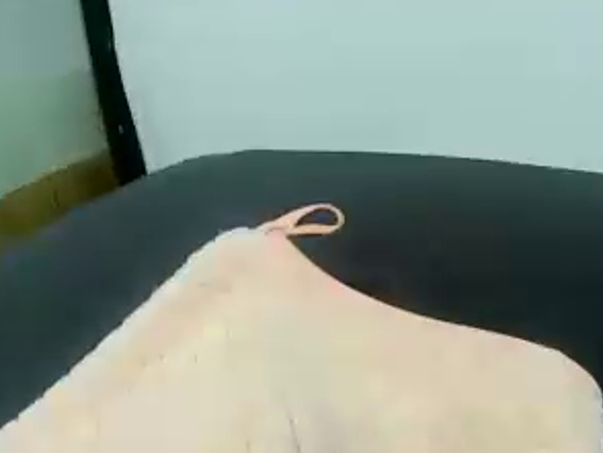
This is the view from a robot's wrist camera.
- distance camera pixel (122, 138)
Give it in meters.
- 0.862 meters
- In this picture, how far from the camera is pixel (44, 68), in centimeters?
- 72.6 centimeters
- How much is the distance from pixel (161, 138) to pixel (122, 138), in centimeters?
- 12.0 centimeters
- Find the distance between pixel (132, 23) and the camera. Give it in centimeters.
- 73.0 centimeters
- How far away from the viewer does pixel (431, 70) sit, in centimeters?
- 44.1 centimeters
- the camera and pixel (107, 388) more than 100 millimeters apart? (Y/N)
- Y
